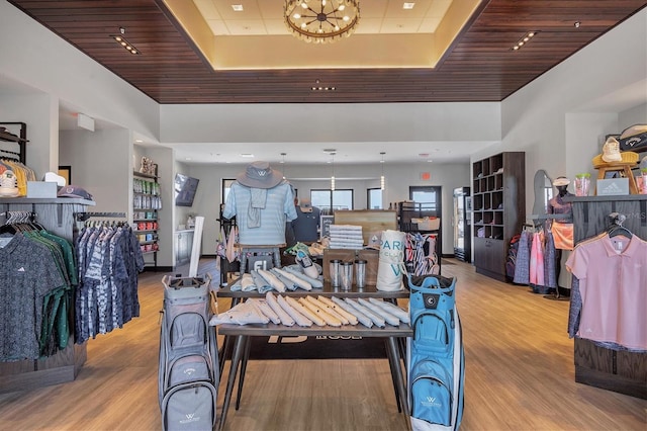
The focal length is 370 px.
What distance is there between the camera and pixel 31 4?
4043 millimetres

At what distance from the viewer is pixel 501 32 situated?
4715mm

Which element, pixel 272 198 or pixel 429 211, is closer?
pixel 272 198

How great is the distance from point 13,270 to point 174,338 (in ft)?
4.68

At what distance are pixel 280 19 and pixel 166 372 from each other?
518cm

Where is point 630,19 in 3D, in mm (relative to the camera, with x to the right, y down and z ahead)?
(3697, -2357, 4430)

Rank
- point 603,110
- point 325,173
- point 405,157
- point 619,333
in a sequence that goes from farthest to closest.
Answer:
point 325,173, point 405,157, point 603,110, point 619,333

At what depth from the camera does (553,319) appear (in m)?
4.58

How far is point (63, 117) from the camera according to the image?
578cm

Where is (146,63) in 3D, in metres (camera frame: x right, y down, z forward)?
(-2.73, -2.34, 5.66)

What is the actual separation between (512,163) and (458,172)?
4528mm

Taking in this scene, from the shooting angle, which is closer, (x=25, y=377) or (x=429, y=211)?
(x=25, y=377)

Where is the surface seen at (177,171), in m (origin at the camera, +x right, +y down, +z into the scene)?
(-4.22, -1.27, 10.63)

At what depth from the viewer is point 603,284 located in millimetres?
2600

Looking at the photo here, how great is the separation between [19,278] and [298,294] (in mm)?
1961

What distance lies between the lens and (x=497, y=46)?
510 cm

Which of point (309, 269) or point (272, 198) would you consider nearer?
point (309, 269)

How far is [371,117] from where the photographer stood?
771 cm

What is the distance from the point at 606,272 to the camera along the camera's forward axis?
8.51 ft

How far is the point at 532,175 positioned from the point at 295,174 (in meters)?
6.97

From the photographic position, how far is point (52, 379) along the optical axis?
9.37 feet

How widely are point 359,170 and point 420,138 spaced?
4105mm

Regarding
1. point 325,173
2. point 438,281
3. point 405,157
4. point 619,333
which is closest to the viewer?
point 438,281
